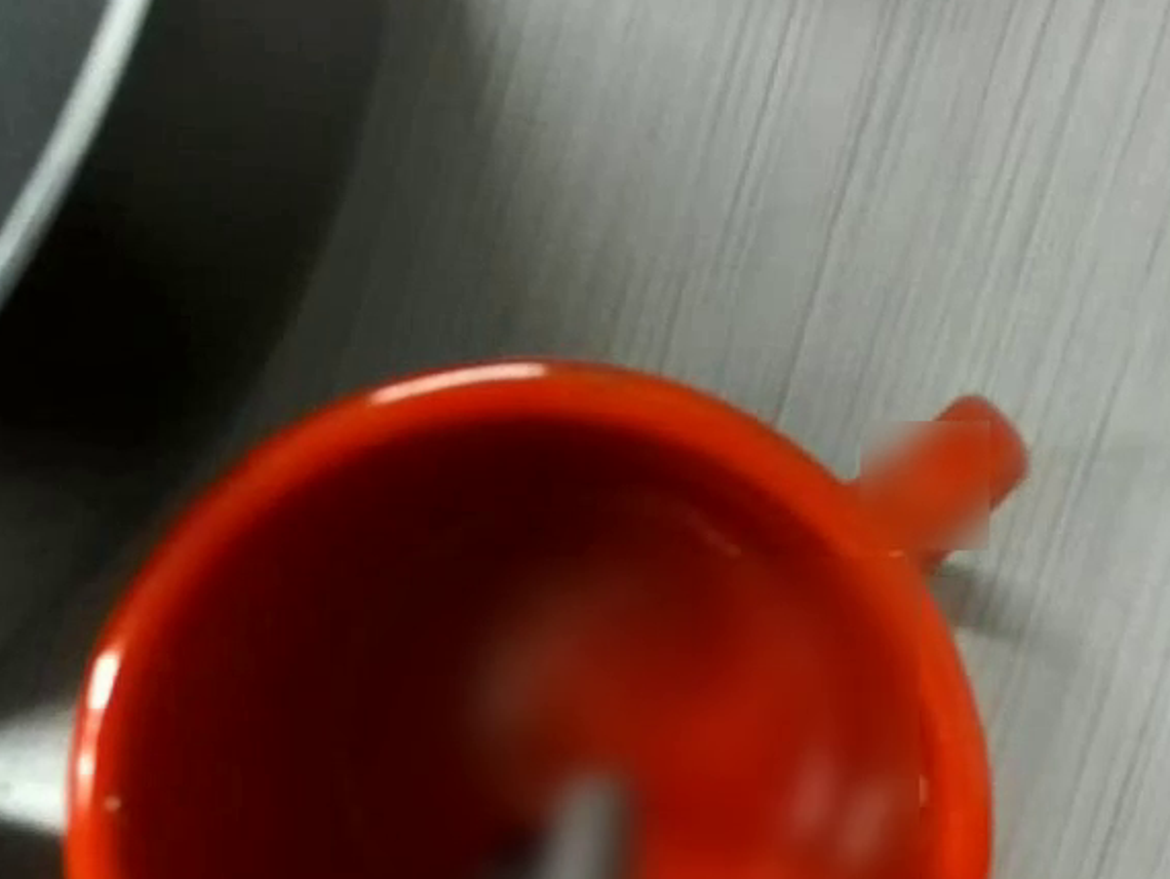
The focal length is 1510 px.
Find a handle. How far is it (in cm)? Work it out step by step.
Location: (953, 467)
Edges: (909, 431), (982, 520)
Size in pixels = sqrt((982 - 909)**2 + (520 - 431)**2) = 115 px
Real size ~ 1.6 cm
Distance = focal length * real size / size in pixels = 1510 * 1.6 / 115 = 21.0 cm
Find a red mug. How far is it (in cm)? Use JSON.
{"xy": [524, 580], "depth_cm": 19.7}
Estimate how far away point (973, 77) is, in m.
0.213
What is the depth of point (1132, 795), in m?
0.222
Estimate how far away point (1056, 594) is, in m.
0.219
